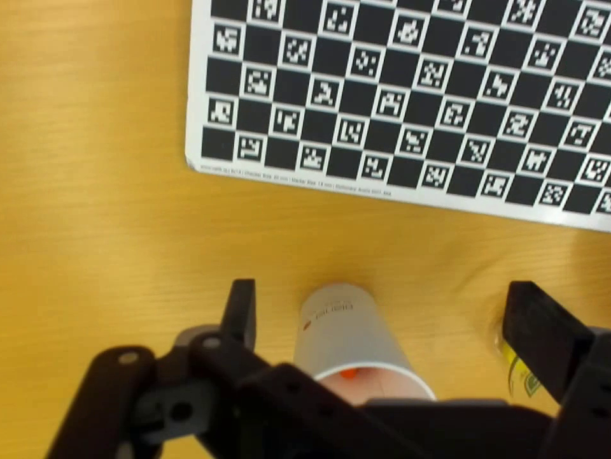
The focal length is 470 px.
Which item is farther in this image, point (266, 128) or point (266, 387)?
point (266, 128)

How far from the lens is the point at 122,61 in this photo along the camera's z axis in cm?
27.7

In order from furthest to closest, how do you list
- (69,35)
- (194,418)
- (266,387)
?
(69,35)
(194,418)
(266,387)

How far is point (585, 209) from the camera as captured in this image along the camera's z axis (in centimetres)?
31.6

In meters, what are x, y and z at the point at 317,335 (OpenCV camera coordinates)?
(0.007, 0.064, 0.281)

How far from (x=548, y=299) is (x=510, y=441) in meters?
0.066

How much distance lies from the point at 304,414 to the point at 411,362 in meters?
0.308

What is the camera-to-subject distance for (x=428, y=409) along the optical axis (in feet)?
0.311

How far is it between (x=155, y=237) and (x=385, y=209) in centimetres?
16.0

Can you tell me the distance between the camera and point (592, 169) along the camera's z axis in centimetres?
30.4

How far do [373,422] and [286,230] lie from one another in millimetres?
247

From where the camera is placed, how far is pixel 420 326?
358 millimetres

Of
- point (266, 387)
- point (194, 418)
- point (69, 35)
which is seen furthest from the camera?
point (69, 35)

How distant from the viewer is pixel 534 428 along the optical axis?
0.090m

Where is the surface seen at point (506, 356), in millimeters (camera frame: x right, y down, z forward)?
(144, 91, 339)

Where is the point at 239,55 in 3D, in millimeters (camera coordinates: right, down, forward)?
(-38, -99, 267)

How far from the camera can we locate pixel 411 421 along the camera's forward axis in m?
0.091

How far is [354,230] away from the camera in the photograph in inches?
12.77

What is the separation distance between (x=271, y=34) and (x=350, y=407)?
0.745ft

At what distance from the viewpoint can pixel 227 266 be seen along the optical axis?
333 millimetres

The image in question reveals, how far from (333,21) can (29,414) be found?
38.3cm

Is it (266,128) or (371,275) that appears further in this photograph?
(371,275)

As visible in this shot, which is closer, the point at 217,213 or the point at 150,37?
the point at 150,37
